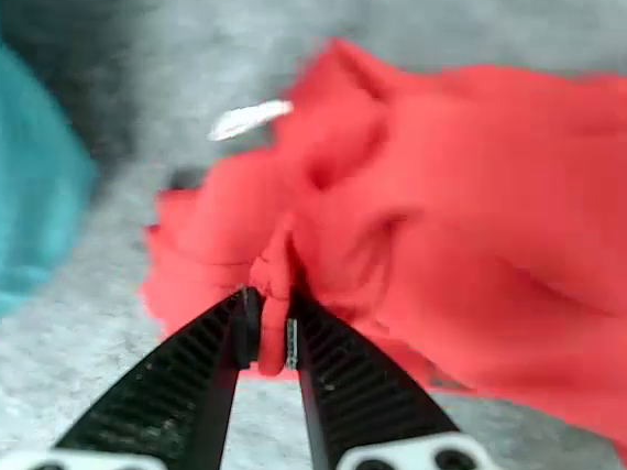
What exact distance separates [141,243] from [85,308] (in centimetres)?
3.0

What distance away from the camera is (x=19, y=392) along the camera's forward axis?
168 mm

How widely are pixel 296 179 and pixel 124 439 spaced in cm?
7.4

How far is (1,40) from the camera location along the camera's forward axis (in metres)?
0.120

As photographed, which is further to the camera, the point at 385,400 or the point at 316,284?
the point at 316,284

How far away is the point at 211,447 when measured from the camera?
94 millimetres

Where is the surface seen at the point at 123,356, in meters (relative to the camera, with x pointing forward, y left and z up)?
(0.163, 0.062, -0.040)

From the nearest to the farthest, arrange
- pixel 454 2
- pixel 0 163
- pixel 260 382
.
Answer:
pixel 0 163 < pixel 454 2 < pixel 260 382

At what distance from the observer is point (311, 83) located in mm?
124

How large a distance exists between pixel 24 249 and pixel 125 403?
0.133 feet

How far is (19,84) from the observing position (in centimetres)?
10.0

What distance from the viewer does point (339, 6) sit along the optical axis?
0.120 metres

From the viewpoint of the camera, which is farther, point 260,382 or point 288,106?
point 260,382

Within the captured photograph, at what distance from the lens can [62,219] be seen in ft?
0.353

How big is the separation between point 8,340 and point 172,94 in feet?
0.325

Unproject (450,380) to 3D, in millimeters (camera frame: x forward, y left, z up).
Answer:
(160, -43, -45)

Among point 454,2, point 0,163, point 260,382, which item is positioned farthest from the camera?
point 260,382

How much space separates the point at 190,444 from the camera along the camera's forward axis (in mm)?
81

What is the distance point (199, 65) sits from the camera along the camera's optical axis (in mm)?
124

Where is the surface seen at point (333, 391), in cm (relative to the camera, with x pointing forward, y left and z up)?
(9.6, -0.4, -2.9)

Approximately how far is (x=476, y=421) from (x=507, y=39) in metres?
0.126

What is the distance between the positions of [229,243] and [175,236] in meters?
0.015

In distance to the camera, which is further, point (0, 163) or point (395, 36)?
point (395, 36)
